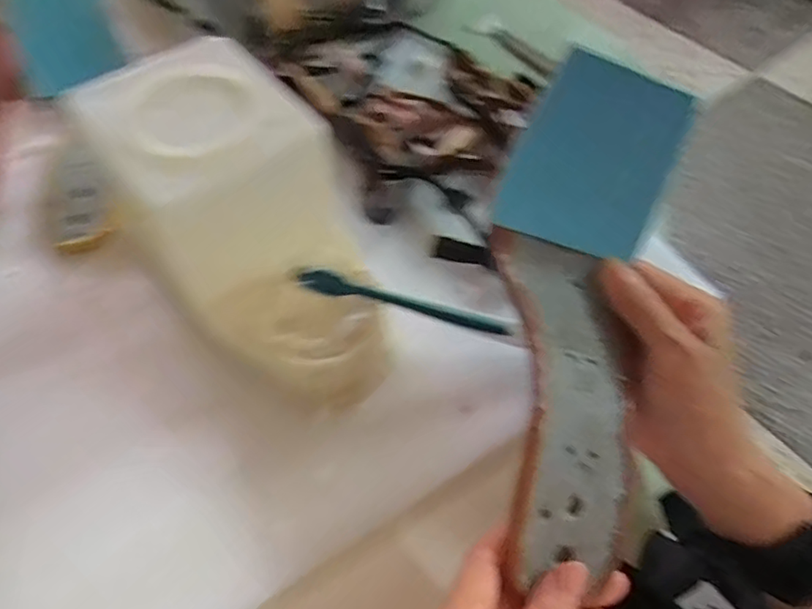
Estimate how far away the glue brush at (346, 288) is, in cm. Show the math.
Edges: (295, 274), (514, 335)
Real size across the view: about 12.7 cm
Size in pixels = sqrt((514 - 295)^2 + (335 - 274)^2) = 227 px
Focal length: about 560 px
Depth = focal length * real size / size in pixels = 560 * 12.7 / 227 = 31.3 cm
